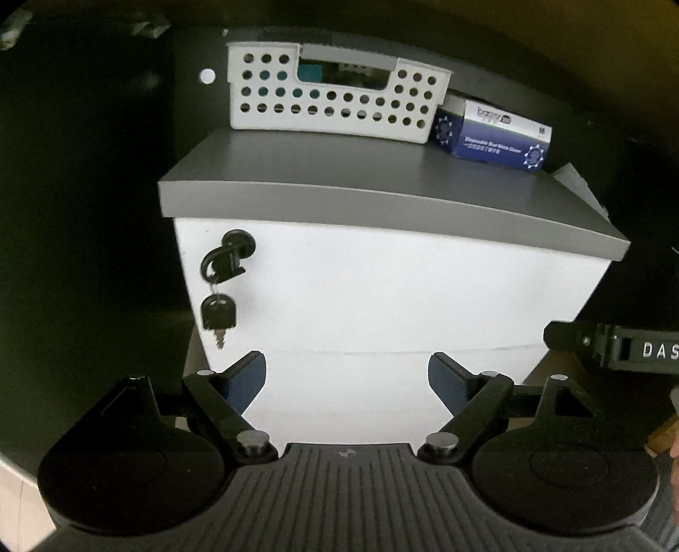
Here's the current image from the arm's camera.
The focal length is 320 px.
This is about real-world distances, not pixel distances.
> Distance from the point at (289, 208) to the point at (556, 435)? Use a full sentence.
The estimated distance from the point at (289, 208) to the point at (556, 435) is 0.172 meters.
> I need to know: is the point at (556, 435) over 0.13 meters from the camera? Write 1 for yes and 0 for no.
0
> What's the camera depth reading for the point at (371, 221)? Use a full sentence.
The distance from the camera to the point at (371, 221) is 0.194 meters.
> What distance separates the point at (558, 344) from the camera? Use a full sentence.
In camera coordinates, the point at (558, 344) has a depth of 0.161 meters.
